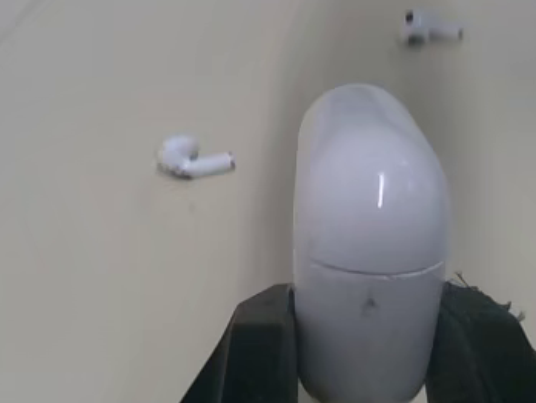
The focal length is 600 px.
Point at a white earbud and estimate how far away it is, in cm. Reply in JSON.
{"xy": [424, 26], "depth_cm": 28.4}
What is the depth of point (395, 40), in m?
0.284
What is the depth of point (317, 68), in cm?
27.5
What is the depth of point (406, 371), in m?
0.080
